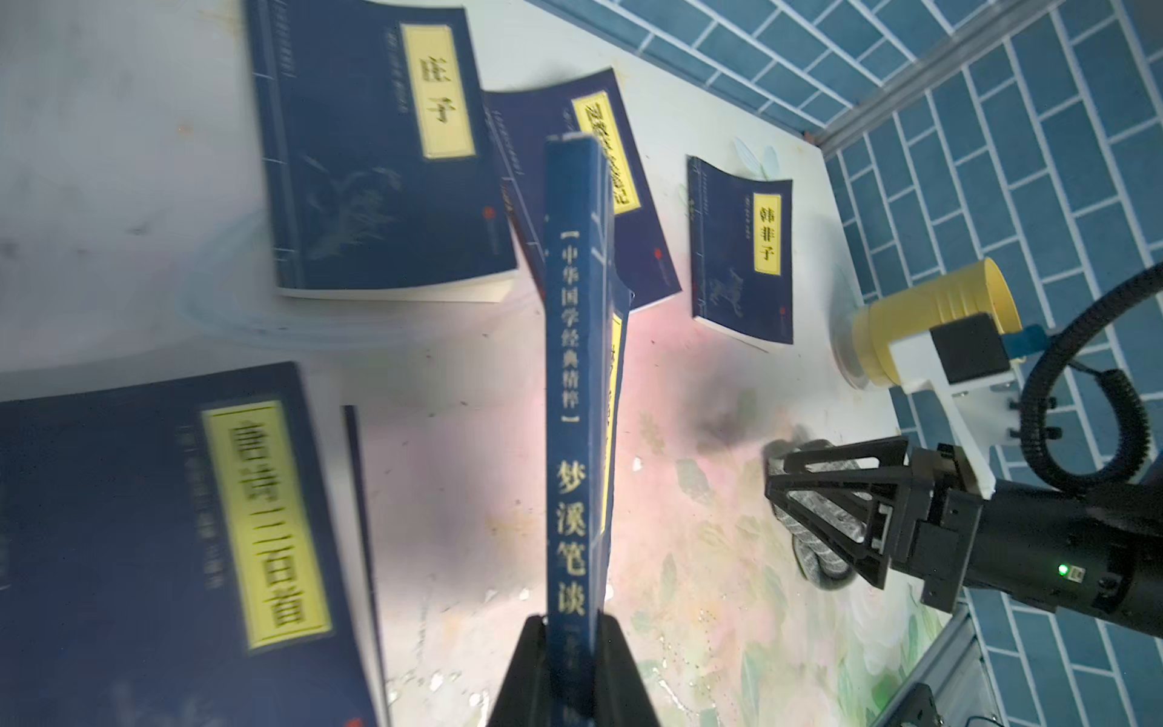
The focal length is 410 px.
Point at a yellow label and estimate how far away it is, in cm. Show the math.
Pixel: (280, 584)
Edge pixels: (242, 404), (291, 639)
Size in pixels = √((291 - 242)² + (639 - 404)²) = 240 px
Actual size ≈ 9.0 cm
Depth = focal length · actual size / size in pixels = 410 · 9.0 / 240 = 15.4 cm
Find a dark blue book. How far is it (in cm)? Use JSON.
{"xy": [579, 104], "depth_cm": 33.1}
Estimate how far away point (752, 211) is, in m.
0.456
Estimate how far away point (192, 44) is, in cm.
21.8
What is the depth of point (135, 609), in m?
0.155
